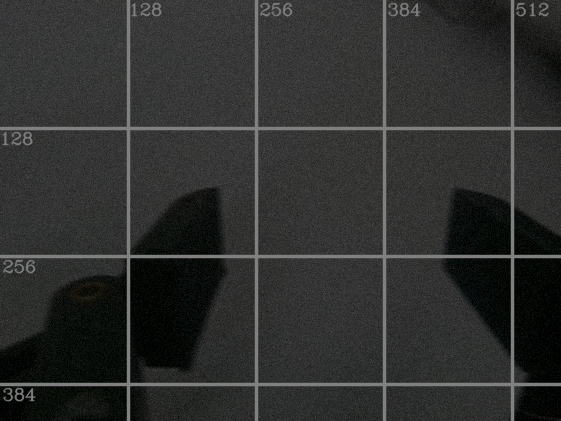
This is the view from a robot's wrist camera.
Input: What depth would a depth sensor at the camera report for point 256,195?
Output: Somewhere near 19 cm.
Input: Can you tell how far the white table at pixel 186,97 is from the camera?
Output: 20 cm.
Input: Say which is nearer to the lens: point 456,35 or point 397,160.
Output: That's point 397,160.
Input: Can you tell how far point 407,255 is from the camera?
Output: It's about 19 cm away.
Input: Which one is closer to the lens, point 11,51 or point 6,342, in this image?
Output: Point 6,342, it seems.
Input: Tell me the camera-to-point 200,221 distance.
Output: Roughly 9 cm.
